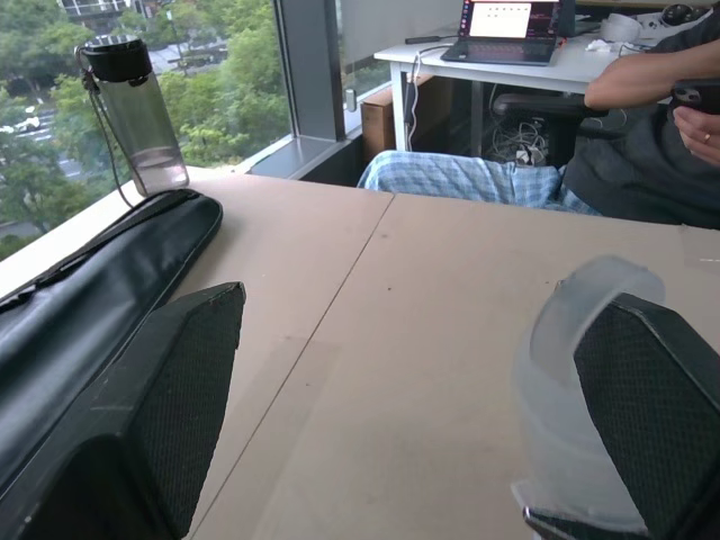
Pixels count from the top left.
Does the laptop seen at (506, 27) or pixel (509, 98) sit farther from the camera?
laptop seen at (506, 27)

Which has the larger distance to the camera, pixel (276, 237) or pixel (356, 524)?
pixel (276, 237)

Is pixel (704, 173) farther from the camera than pixel (599, 155)?
No.

From the camera, how far is pixel (55, 233) in centimetres? Number only.
57.2

Less than 160cm from the camera: is that where pixel (425, 185) is?
Yes.

